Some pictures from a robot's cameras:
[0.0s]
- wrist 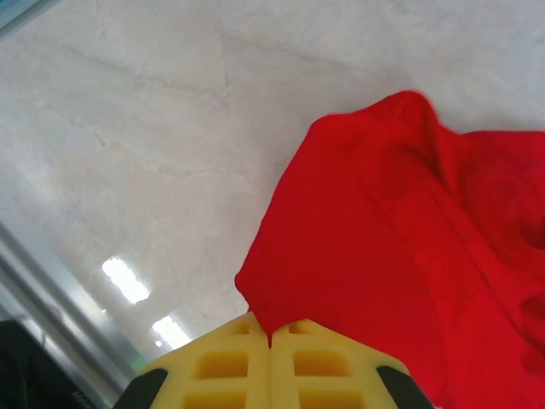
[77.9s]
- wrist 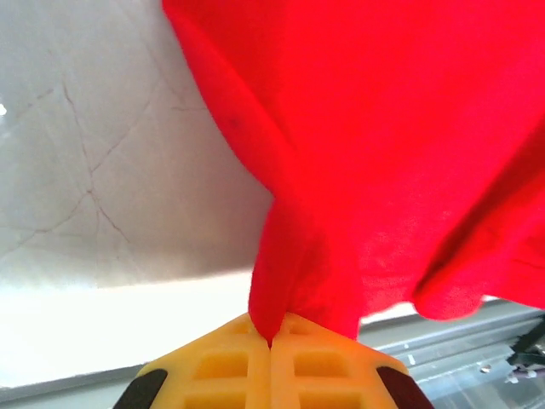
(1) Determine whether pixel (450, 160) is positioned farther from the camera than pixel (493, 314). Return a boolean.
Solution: false
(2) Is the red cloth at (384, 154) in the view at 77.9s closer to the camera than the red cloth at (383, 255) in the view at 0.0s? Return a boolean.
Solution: true
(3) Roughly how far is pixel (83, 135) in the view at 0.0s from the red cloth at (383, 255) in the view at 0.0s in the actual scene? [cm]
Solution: 23.7 cm
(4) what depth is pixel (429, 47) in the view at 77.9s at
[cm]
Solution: 7.0 cm
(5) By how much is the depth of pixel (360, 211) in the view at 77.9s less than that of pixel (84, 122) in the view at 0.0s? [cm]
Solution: 15.4 cm
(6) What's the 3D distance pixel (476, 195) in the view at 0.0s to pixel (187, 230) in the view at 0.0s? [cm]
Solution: 21.9 cm
